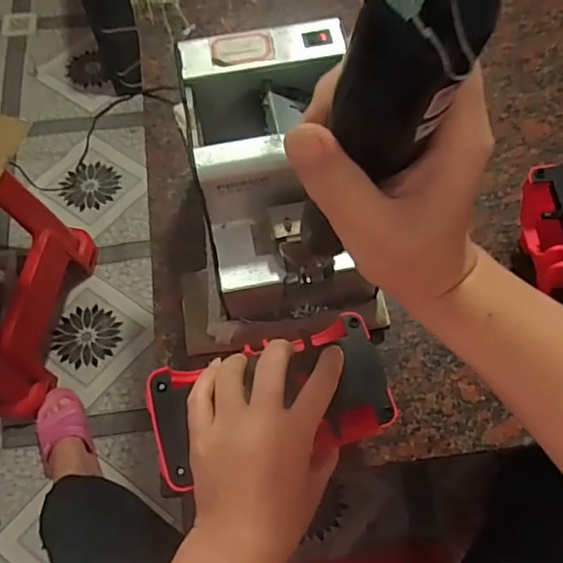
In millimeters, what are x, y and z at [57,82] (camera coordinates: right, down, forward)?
(-615, -545, 1541)

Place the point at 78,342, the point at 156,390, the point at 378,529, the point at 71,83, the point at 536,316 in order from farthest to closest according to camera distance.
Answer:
1. the point at 71,83
2. the point at 78,342
3. the point at 378,529
4. the point at 156,390
5. the point at 536,316

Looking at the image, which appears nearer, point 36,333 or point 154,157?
point 154,157

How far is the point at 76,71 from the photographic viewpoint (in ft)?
5.177

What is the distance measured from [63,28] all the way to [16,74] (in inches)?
8.53

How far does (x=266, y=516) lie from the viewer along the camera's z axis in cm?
32.8

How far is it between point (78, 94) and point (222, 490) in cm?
145.1

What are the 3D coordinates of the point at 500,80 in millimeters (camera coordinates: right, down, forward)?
(226, -207, 579)

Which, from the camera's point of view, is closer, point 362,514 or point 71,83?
point 362,514

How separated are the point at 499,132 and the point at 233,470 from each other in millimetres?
419

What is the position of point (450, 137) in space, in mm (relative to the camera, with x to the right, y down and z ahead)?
(62, -53, 207)

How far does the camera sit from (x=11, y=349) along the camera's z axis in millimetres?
1018

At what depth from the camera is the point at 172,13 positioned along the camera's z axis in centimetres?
63.3

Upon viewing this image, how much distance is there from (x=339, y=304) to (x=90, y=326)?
2.941ft

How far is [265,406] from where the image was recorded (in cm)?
33.8

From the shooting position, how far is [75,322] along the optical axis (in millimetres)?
1228

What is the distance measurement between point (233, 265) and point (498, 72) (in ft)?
1.227

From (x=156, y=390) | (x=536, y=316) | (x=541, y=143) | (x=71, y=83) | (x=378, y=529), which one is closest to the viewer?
(x=536, y=316)

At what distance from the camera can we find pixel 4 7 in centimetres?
173.4

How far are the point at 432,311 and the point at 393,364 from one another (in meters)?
0.215

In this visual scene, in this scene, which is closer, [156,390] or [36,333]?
[156,390]

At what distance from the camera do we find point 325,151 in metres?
0.191

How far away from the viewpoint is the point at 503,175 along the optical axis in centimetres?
53.9
